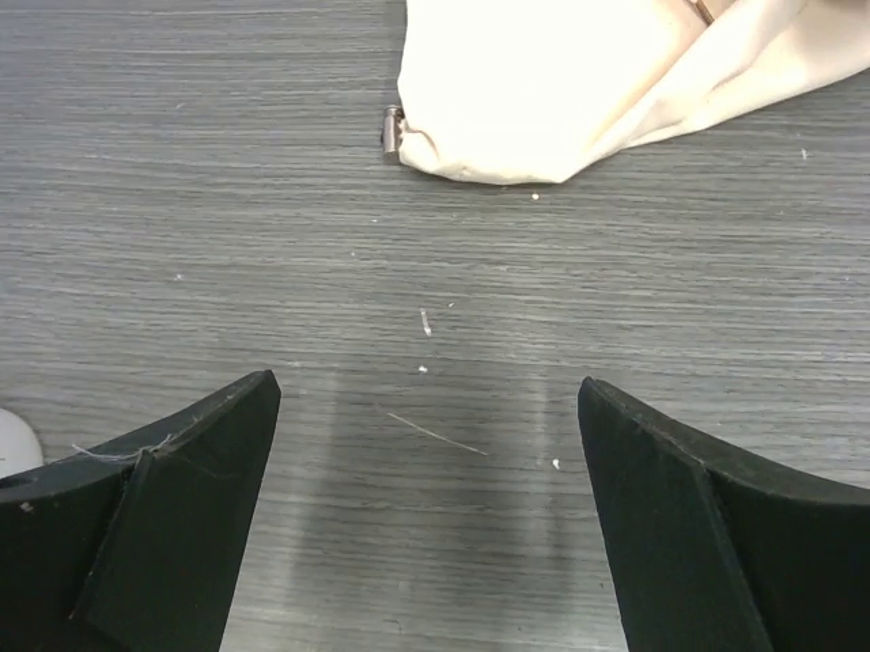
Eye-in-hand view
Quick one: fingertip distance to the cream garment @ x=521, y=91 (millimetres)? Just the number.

123

